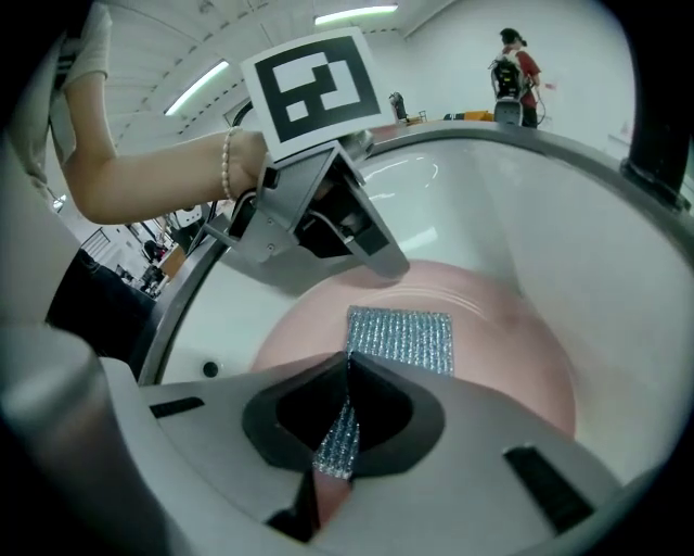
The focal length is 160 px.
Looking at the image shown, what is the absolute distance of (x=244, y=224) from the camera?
0.394 ft

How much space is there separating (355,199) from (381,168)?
114mm

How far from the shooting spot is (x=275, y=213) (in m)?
0.097

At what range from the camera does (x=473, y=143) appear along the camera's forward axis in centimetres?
13.1

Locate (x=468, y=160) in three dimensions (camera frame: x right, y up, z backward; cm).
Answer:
(14.1, 13.5, -14.3)

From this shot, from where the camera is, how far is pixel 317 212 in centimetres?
11.4

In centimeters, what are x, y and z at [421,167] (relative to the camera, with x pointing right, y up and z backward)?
(9.1, 13.4, -17.4)

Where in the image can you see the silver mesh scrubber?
(401, 339)

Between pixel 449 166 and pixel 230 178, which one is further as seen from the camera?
pixel 449 166

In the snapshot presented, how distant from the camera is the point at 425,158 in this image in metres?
0.170

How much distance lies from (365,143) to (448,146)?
13.1cm

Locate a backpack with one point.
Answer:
(512,75)

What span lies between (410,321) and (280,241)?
12.3 cm

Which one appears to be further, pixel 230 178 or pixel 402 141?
pixel 402 141

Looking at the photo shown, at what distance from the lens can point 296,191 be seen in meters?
0.088

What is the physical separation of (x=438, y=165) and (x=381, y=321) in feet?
0.646

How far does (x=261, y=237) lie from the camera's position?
119 mm

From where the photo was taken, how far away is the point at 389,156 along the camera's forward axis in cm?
17.9
